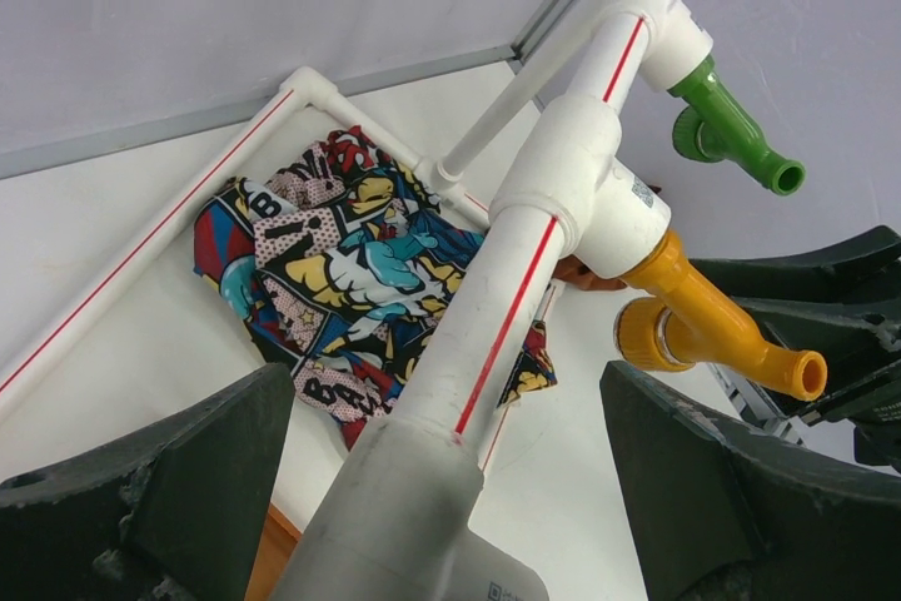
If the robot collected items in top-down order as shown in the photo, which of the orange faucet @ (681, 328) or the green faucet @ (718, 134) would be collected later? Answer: The orange faucet
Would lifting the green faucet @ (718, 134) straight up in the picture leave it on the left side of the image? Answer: No
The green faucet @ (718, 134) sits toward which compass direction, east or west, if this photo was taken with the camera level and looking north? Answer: East
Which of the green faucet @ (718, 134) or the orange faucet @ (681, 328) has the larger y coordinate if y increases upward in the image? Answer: The green faucet
